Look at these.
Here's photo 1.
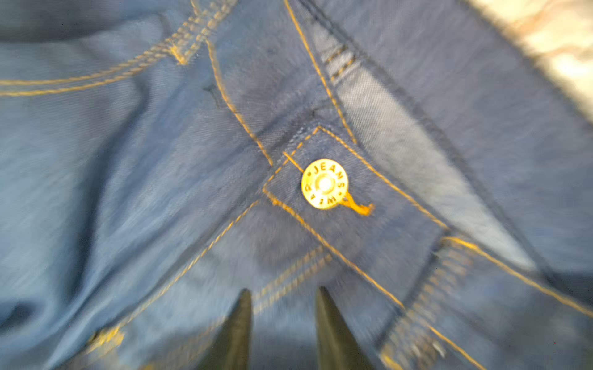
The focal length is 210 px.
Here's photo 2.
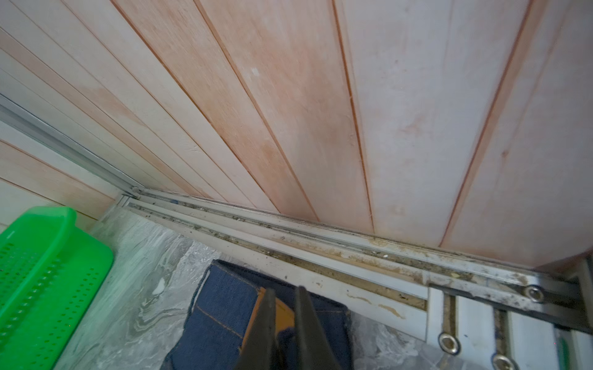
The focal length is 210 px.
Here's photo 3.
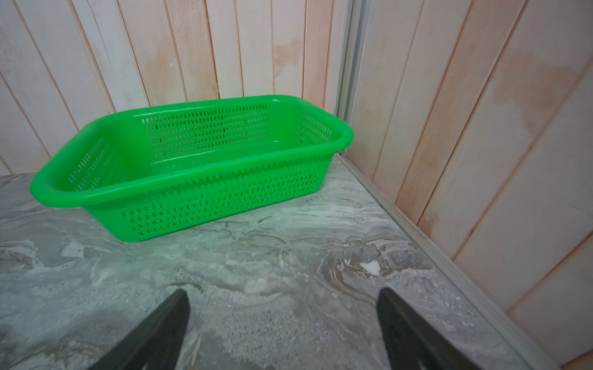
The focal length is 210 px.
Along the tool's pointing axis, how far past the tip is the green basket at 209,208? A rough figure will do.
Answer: About 16cm
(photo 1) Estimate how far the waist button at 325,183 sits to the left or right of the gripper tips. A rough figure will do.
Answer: 2cm to the right
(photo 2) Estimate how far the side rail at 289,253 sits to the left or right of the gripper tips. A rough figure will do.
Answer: 1cm to the right
